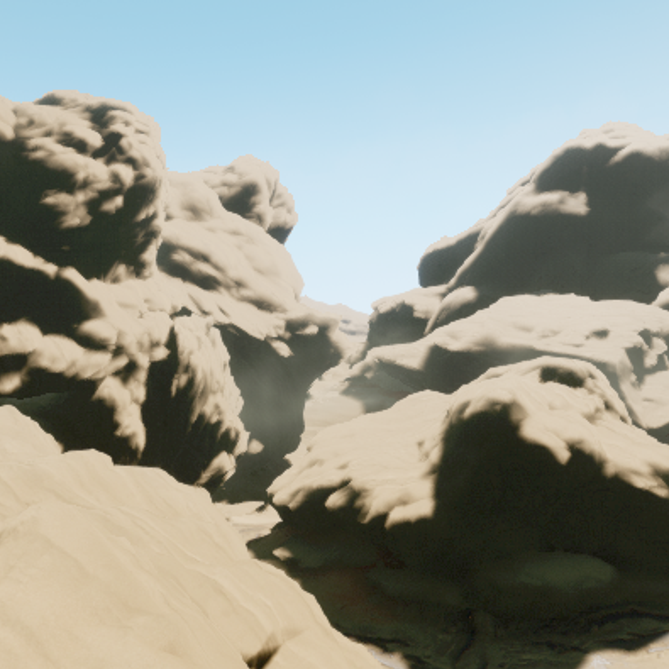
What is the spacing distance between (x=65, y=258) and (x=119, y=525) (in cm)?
3277

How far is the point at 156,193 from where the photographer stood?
46.4 metres

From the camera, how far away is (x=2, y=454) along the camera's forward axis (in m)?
22.5

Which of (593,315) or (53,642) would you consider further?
(593,315)

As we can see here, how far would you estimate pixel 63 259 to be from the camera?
3876 centimetres

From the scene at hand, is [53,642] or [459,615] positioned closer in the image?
[53,642]

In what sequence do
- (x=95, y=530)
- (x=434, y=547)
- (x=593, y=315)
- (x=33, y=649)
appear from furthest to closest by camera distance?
1. (x=593, y=315)
2. (x=434, y=547)
3. (x=95, y=530)
4. (x=33, y=649)

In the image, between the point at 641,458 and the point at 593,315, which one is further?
the point at 593,315

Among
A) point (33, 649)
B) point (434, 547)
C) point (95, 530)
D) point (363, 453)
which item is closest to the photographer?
point (33, 649)

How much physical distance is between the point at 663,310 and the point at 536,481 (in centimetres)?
5514

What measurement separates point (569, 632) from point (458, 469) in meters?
8.93

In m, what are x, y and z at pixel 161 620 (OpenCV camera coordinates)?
(-2.12, 3.49, 6.52)

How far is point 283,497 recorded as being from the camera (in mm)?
38724

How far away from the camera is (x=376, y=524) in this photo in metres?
31.9

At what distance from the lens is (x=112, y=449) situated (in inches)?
1418

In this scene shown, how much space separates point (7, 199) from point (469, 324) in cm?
5688

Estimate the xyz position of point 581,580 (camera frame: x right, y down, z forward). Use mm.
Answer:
(12269, 12314, 28659)

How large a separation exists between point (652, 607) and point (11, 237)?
4466 centimetres

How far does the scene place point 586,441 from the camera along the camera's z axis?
29.9 metres

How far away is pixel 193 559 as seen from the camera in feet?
41.8

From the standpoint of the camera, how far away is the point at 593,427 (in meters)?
32.6

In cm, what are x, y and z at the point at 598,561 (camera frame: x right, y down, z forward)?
(1361, 1180, 2978)

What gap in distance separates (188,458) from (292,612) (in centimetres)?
3374
